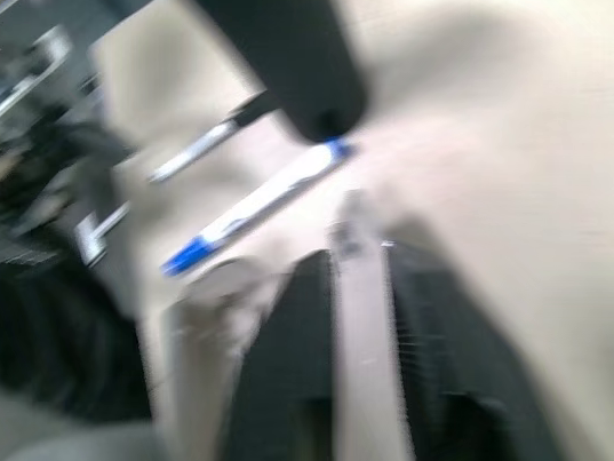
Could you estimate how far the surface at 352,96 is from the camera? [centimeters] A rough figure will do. Around 26 cm.
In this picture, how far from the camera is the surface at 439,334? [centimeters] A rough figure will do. It's roughly 7 cm from the lens.
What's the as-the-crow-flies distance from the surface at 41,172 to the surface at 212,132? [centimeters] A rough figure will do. approx 12 cm
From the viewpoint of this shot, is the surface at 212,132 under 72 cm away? Yes
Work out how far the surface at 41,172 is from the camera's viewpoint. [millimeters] I'd estimate 269 mm.
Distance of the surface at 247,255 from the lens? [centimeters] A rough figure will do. It's about 26 cm away.
